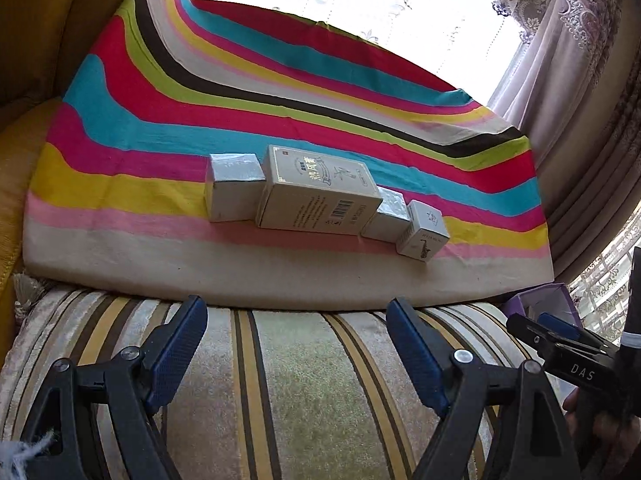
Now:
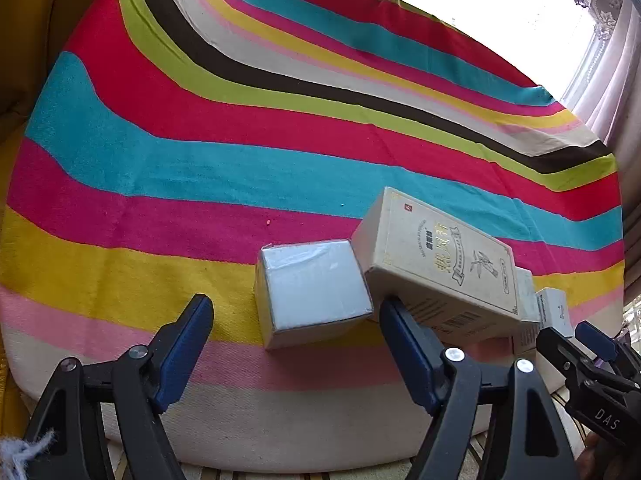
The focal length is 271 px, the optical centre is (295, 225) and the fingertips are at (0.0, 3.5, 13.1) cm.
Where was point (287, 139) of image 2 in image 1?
[225, 124]
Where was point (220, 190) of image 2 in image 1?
[182, 148]
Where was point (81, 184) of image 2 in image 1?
[93, 141]
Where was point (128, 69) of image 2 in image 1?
[125, 73]
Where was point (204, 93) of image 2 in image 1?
[171, 95]
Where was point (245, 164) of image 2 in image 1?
[197, 136]
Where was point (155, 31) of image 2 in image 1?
[142, 49]
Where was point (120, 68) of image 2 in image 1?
[121, 72]
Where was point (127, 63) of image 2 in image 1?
[125, 69]
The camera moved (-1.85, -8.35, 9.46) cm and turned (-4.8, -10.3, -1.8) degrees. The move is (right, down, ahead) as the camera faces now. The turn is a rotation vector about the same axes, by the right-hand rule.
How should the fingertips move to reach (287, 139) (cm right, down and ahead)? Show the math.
Same point in image 1: (225, 124)
Lens distortion: too large to triangulate
Estimated depth ~ 22.1 cm
Right of the camera ~ -0.7 cm
Down from the camera ~ -7.3 cm
Offset = (right, down, depth) - fingertips = (-0.7, -7.3, 22.1) - (0.0, 3.5, 13.1) = (-0.7, -10.8, 9.0) cm
If I closed now, would that point be between the fingertips? no
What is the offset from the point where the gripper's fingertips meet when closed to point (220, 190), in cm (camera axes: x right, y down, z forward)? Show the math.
Same point in image 1: (182, 148)
Lens distortion: too large to triangulate
Estimated depth ~ 17.5 cm
Right of the camera ~ -5.0 cm
Down from the camera ~ -2.3 cm
Offset = (right, down, depth) - fingertips = (-5.0, -2.3, 17.5) - (0.0, 3.5, 13.1) = (-5.0, -5.8, 4.4) cm
If I closed now, would that point be between the fingertips? no
